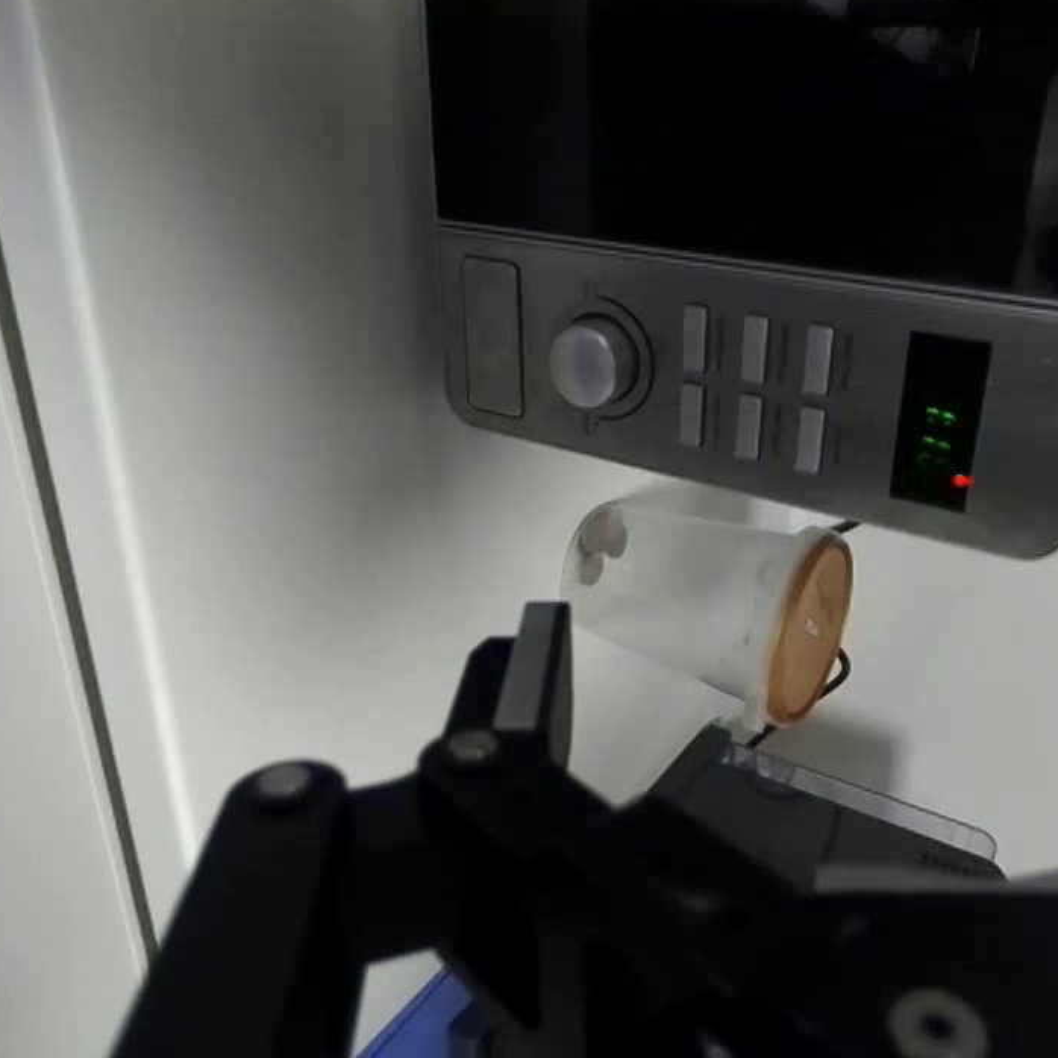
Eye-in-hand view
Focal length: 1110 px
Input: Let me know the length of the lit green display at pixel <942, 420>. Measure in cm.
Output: 4.9 cm
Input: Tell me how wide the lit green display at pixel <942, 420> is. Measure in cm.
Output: 2.2 cm
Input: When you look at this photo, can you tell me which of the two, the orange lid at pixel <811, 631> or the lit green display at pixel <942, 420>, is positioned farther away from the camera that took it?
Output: The orange lid
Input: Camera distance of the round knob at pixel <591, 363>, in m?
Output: 0.358 m
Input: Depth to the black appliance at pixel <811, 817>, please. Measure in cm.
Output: 75.5 cm
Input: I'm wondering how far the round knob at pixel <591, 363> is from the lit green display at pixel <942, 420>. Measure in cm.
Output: 11.3 cm
